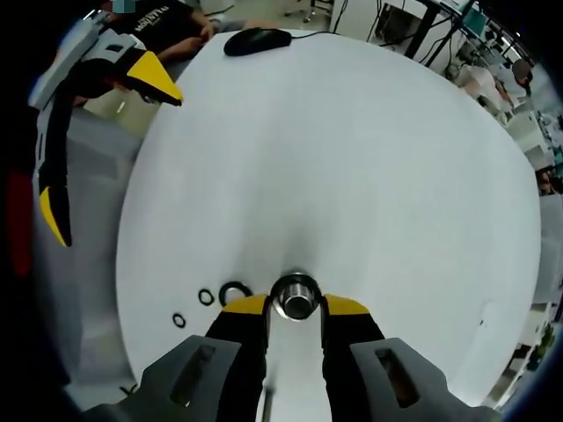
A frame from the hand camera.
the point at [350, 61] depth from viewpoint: 21 cm
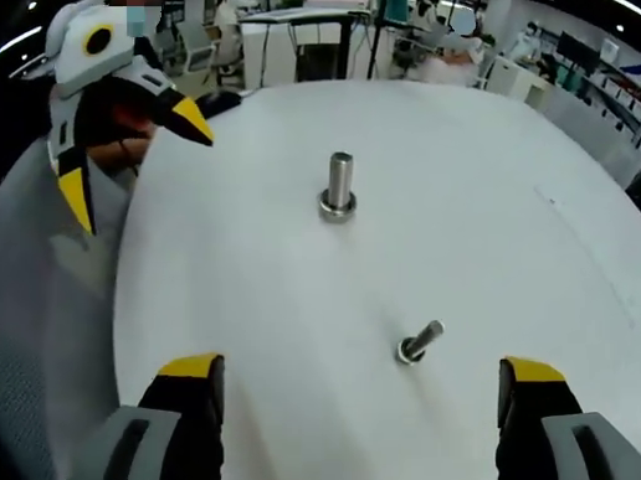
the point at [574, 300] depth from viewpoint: 19 cm
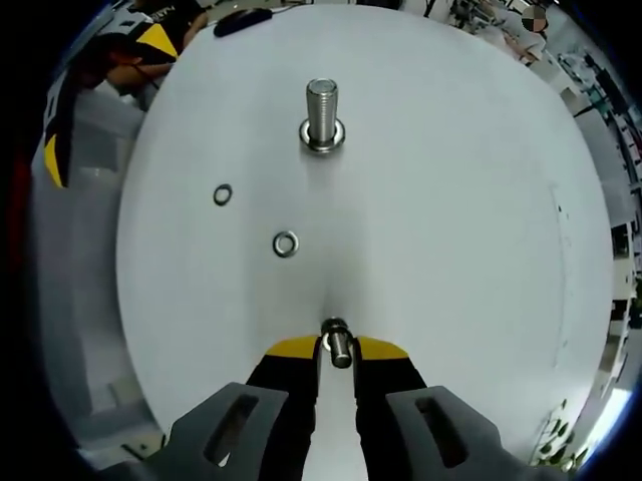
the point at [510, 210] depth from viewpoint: 16 cm
